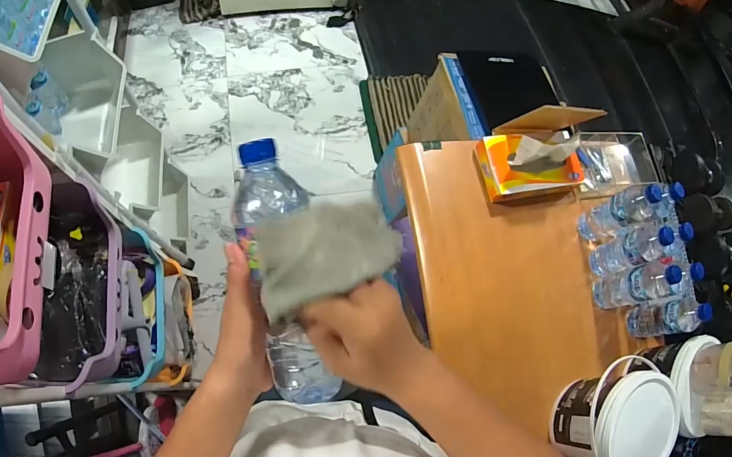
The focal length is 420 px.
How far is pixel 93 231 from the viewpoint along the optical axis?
654 mm

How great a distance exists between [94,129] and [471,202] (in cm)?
83.0

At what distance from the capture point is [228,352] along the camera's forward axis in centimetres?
31.3

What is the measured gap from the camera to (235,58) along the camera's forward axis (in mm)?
1650

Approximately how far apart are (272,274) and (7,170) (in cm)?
41.7

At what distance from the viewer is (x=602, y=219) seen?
0.767 meters

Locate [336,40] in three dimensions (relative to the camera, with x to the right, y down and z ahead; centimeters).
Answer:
(-11.1, -84.2, 174.3)

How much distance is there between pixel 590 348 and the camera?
72.9cm

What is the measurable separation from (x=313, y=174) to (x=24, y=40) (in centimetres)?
120.6

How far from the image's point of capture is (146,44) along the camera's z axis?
1.636 metres

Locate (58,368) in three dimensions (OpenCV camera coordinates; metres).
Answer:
(-0.516, 0.232, 0.538)

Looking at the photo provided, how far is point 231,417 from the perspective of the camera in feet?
1.041

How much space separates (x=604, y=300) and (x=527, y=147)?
1.180 feet

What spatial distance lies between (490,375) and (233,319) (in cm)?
53.1

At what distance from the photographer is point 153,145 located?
1.072 meters

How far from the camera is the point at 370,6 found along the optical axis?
1.859m

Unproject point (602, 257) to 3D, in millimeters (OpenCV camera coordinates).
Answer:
(492, 49, 766)
